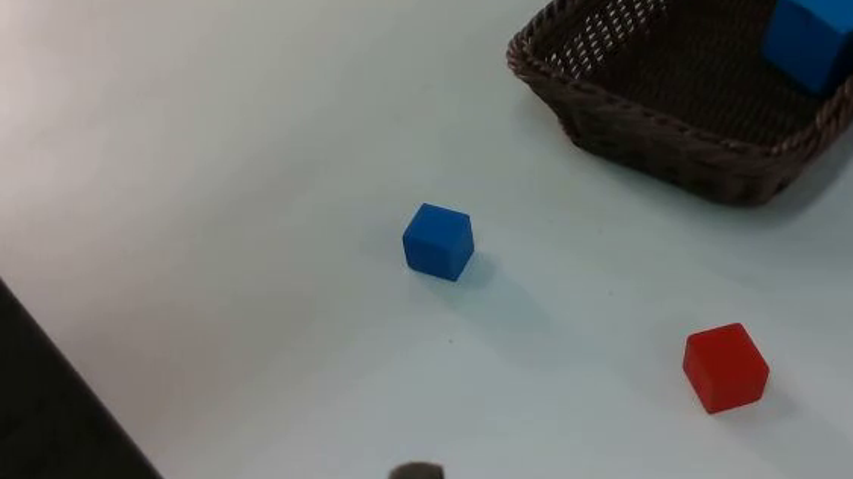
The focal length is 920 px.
Q: If the image were rotated 90 degrees clockwise, would the small blue block near 437,243 be below or above the red block near 726,366? Format: JSON
A: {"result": "above"}
Q: Split the photo with one vertical cut so the small blue block near 437,243 and the red block near 726,366 land in different parts: is the red block near 726,366 in the right or left part? Format: JSON
A: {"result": "right"}
